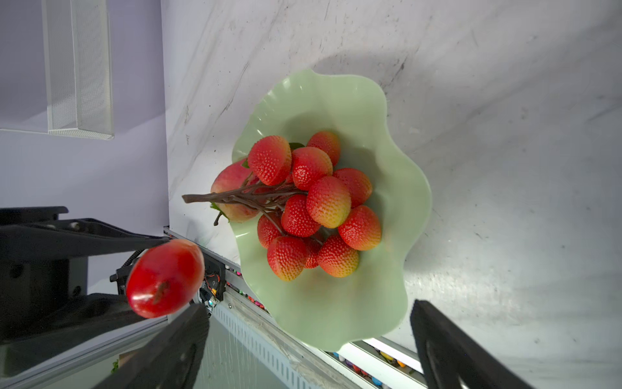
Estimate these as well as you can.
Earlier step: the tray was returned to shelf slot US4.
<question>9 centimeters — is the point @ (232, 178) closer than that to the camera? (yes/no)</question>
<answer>no</answer>
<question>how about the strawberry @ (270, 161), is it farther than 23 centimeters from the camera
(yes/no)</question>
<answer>no</answer>
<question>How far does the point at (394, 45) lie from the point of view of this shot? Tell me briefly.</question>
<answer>Roughly 20 centimeters from the viewpoint.</answer>
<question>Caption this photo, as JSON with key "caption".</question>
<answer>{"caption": "Bumpy red and yellow fruit in a wavy-edged bowl on a marbled surface"}</answer>
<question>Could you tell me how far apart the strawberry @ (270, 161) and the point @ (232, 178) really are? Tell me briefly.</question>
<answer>About 8 centimeters.</answer>
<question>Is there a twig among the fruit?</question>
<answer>Yes, a brown one.</answer>
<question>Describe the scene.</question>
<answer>A pale green bowl with a wavy rim holds a cluster of bumpy red and yellow fruit on a brown stem. It sits on a white marbled surface, with black gripper parts at the left and bottom. A shiny red, rounded object is between the dark jaws on the left.</answer>
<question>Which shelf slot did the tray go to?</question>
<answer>The tray went to shelf slot US4.</answer>
